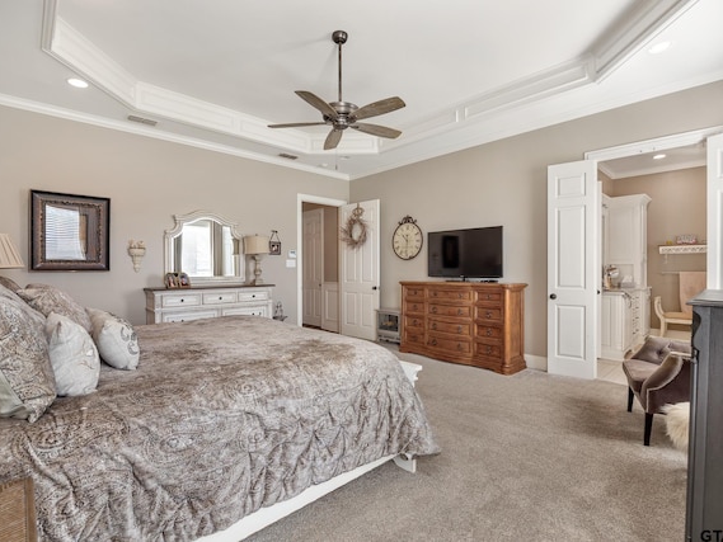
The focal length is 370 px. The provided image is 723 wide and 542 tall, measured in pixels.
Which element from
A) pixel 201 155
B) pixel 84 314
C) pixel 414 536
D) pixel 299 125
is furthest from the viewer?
pixel 201 155

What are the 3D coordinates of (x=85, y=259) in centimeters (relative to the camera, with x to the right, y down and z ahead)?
(-287, -12, 378)

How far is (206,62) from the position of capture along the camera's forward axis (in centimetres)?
329

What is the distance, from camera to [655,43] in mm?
2713

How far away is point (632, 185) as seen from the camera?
20.9 ft

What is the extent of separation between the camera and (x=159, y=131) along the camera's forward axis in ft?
14.0

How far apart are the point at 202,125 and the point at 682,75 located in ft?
15.4

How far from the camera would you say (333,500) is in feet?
6.20

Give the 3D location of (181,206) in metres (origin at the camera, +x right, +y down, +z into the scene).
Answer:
(-2.24, -0.80, 4.51)

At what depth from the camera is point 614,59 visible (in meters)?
2.93

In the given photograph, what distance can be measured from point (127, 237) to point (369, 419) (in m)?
3.67

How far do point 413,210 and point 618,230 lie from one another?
10.6 ft

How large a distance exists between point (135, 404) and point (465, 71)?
3.71 meters

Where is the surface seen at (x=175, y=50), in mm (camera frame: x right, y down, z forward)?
(-1578, -1880, 3089)

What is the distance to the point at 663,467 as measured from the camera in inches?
85.7

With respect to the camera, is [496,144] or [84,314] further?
[496,144]

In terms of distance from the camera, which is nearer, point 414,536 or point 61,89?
point 414,536

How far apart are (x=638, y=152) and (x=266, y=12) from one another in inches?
141

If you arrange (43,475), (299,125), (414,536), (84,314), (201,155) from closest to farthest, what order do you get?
(43,475)
(414,536)
(84,314)
(299,125)
(201,155)

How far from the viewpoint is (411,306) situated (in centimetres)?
504

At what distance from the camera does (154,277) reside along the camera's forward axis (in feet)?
14.1

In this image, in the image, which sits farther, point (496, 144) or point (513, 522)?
point (496, 144)

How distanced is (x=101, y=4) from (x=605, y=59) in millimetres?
3865
